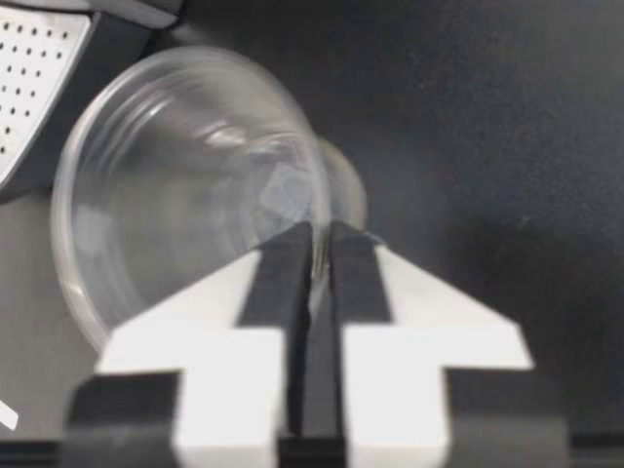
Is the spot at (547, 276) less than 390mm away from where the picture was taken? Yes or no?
yes

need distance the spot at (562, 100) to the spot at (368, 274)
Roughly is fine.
134mm

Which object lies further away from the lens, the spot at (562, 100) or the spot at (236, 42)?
the spot at (236, 42)

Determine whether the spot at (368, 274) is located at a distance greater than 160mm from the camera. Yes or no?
no

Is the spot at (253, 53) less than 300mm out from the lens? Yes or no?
yes

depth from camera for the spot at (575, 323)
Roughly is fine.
190mm

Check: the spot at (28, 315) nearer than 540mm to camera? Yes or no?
yes

